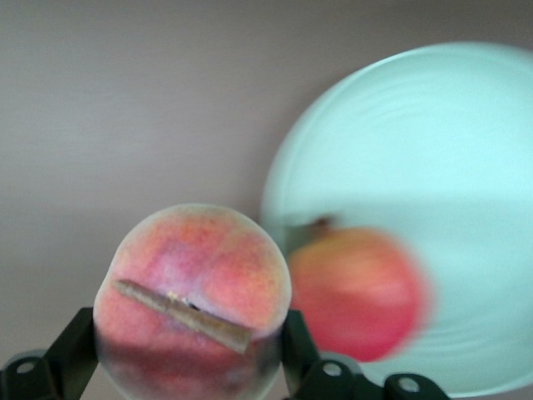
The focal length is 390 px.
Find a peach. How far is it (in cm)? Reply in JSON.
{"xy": [195, 262], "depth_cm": 12.6}
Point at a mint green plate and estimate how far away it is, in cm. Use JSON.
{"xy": [417, 148], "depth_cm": 26.7}
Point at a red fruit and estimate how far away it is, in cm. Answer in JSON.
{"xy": [359, 286], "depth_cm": 20.3}
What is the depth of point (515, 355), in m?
0.255
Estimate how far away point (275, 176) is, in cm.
27.8
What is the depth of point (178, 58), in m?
0.282
